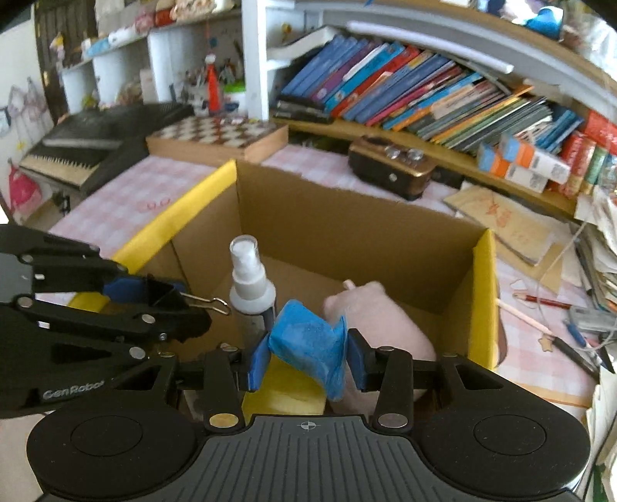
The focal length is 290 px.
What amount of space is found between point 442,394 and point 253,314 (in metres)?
0.145

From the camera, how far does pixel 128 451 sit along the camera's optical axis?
40 mm

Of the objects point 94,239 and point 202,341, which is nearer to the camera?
point 202,341

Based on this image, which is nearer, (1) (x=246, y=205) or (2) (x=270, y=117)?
(1) (x=246, y=205)

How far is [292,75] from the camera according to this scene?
55.6 cm

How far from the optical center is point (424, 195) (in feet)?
1.427

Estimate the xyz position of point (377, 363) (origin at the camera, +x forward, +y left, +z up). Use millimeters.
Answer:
(93, -23, -33)

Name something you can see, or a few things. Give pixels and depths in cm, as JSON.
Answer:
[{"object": "yellow-edged box", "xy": [484, 294], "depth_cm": 16.0}]

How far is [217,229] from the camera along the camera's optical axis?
0.867 feet

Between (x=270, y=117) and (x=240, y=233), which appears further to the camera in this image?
(x=270, y=117)

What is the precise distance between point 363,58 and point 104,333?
0.592 metres

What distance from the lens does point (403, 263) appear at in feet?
0.818

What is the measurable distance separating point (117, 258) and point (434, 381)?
0.193 meters

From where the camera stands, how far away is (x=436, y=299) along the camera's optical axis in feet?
0.850

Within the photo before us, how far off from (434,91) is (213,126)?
44.5cm

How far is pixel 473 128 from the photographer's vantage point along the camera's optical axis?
1.460 feet

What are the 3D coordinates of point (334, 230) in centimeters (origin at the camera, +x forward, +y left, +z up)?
(25.9, -2.2, 3.3)

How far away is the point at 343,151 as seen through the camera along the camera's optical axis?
543mm
